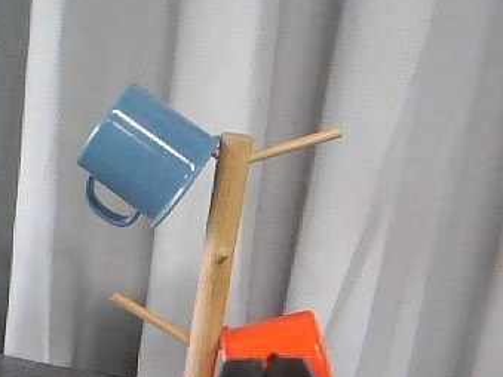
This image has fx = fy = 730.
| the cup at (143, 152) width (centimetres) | 6.7 |
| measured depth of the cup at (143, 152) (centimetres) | 44.5 |
